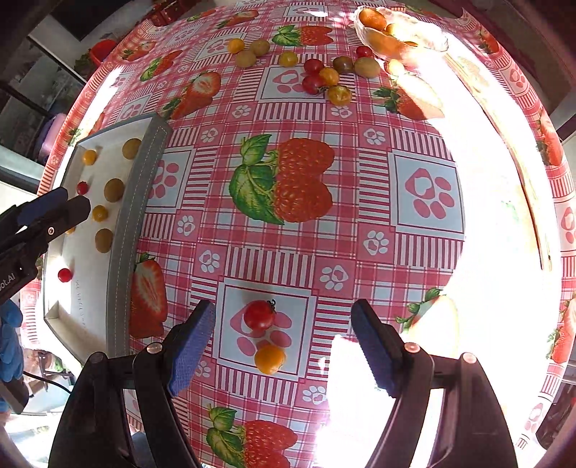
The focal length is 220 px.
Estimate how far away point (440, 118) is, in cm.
15.5
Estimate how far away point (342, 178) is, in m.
0.164
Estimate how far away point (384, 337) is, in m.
0.076
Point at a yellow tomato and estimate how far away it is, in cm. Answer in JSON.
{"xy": [269, 358], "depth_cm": 13.7}
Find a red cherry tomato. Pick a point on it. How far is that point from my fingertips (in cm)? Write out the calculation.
Where the fingertips would meet: at (284, 306), depth ≈ 12.9 cm
Red cherry tomato: at (259, 314), depth ≈ 14.4 cm
Ahead = object depth - fingertip depth = 14.4 - 12.9 = 1.5 cm
Right of the fingertips ≈ -1.7 cm
Down from the fingertips ≈ 1.0 cm
Straight-line distance = √(ahead² + right² + down²) = √(1.5² + (-1.7)² + 1.0²) = 2.5 cm
